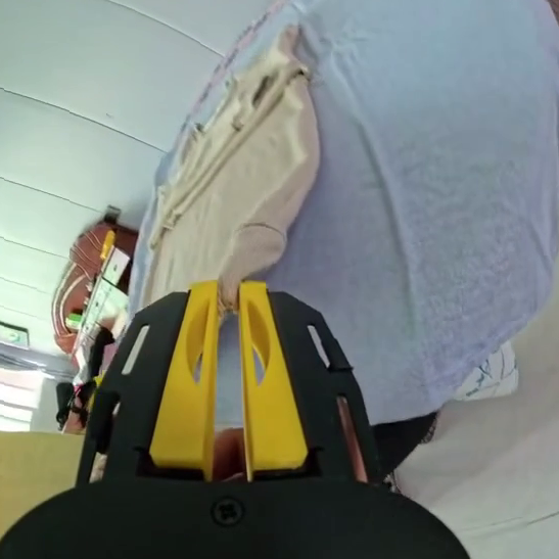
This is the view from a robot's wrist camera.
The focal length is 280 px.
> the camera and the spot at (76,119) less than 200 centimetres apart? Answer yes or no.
Yes.
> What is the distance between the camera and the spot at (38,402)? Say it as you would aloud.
Two hundred sixteen centimetres.
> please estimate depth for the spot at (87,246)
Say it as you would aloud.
One hundred forty-three centimetres.
